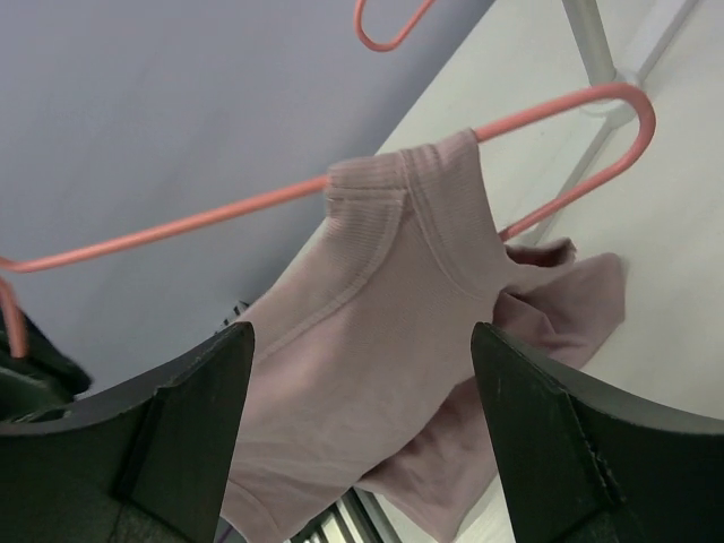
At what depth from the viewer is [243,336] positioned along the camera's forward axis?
0.461 ft

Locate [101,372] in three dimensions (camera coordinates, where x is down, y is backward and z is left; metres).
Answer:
(0.159, -0.725, 0.438)

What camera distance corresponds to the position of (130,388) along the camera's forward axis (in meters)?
0.09

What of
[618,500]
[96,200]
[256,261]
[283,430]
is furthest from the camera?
[256,261]

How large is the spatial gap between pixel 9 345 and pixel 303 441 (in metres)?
0.16

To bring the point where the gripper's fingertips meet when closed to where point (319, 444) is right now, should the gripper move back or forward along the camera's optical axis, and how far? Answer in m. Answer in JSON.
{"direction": "forward", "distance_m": 0.140}

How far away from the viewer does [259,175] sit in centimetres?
68.9

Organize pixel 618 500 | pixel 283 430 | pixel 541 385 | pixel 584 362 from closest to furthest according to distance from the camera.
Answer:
pixel 618 500 < pixel 541 385 < pixel 283 430 < pixel 584 362

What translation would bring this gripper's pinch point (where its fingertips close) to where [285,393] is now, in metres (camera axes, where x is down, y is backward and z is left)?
(0.042, -0.085, 0.041)

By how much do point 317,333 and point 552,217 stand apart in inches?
13.23

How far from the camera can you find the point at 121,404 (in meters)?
0.08

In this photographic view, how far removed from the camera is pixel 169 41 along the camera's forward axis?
1.783ft

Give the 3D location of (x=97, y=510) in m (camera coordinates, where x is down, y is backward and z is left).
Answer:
(0.035, -0.066, 0.040)

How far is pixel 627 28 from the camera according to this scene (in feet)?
1.65

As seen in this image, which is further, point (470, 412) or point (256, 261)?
point (256, 261)

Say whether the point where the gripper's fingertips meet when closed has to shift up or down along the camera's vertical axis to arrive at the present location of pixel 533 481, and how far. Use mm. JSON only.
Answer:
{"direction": "down", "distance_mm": 26}

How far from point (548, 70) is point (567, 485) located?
59.1 centimetres

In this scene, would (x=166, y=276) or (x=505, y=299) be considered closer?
(x=505, y=299)

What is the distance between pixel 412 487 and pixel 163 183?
512 millimetres

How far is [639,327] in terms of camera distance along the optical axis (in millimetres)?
372

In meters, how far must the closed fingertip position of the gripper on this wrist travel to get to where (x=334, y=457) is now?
0.20

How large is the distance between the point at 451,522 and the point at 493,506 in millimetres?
43

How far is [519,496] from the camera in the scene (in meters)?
0.11

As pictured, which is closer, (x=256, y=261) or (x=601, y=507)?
(x=601, y=507)

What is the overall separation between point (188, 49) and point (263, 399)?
0.51 m

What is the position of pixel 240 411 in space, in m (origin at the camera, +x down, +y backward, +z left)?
(0.042, -0.137, 0.039)

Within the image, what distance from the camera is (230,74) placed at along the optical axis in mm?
595
